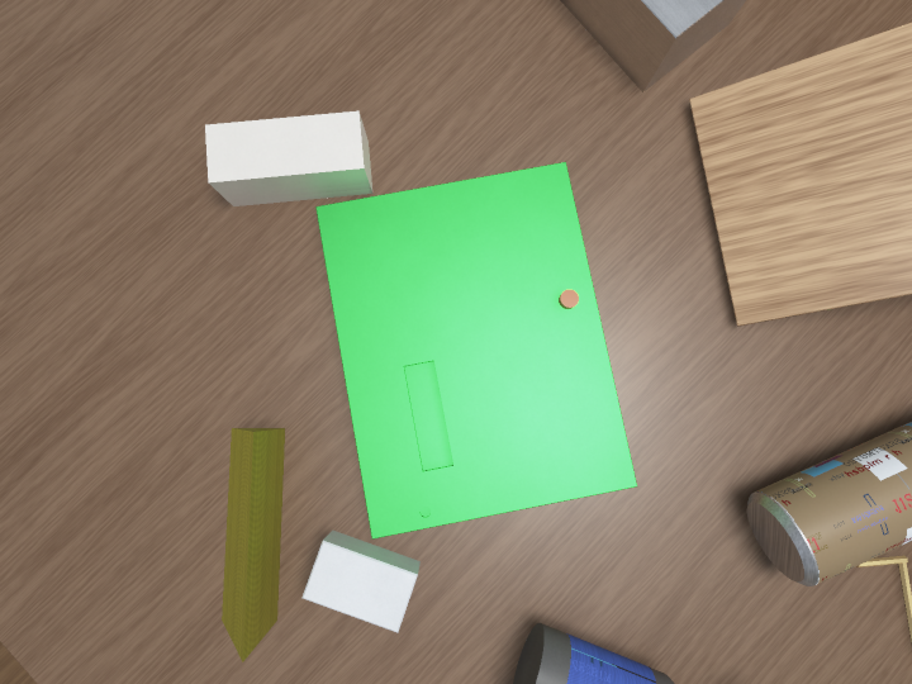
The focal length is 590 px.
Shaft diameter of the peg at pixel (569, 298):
0.011 m
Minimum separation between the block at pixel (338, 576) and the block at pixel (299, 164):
0.202 m
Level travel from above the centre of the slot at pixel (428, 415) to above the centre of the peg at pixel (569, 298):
0.108 m
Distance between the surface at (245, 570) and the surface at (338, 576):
0.050 m
